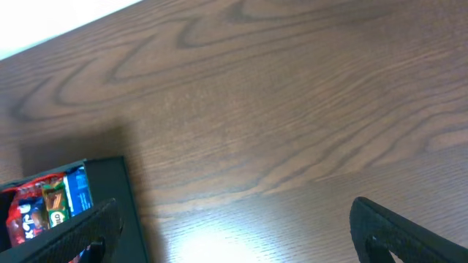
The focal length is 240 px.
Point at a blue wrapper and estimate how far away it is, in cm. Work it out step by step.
Location: (75, 180)
Opposite edges: (66, 193), (89, 189)
Size in pixels = √((89 - 66)² + (193 - 189)²) = 23 px
Actual size ≈ 3.0 cm
Distance = focal length × actual size / size in pixels = 240 × 3.0 / 23 = 31.3 cm
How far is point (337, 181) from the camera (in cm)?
32.2
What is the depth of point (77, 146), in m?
0.394
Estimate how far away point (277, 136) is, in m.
0.338
